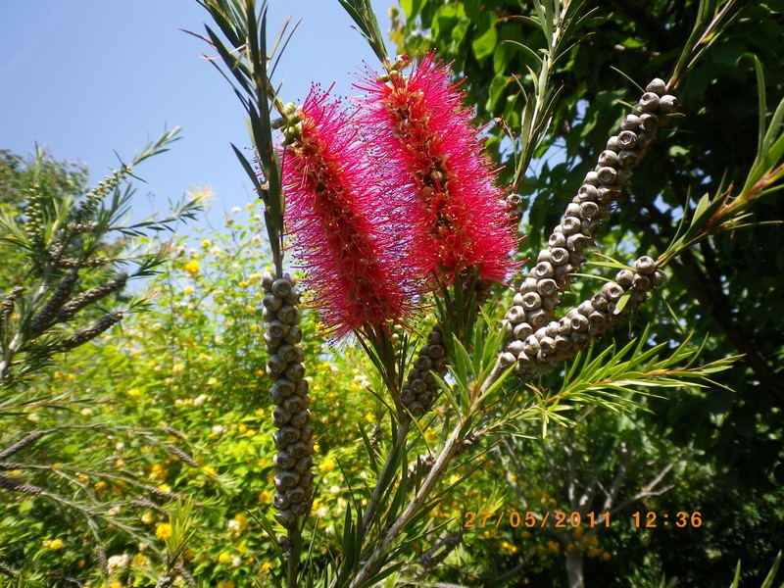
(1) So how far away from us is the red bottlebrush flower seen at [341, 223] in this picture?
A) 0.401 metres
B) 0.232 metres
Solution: B) 0.232 metres
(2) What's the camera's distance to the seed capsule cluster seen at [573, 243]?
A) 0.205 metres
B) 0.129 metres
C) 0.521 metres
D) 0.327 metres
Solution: A) 0.205 metres
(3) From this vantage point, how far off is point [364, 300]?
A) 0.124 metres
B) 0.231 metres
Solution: B) 0.231 metres
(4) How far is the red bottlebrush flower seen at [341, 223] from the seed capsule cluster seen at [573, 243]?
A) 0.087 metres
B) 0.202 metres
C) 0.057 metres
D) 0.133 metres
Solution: A) 0.087 metres
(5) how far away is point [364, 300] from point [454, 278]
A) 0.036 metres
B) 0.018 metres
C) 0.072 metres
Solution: A) 0.036 metres
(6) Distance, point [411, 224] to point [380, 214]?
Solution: 0.013 metres
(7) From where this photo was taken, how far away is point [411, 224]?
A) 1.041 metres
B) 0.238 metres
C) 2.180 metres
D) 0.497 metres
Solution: B) 0.238 metres
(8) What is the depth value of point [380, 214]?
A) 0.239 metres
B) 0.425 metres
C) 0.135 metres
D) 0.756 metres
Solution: A) 0.239 metres
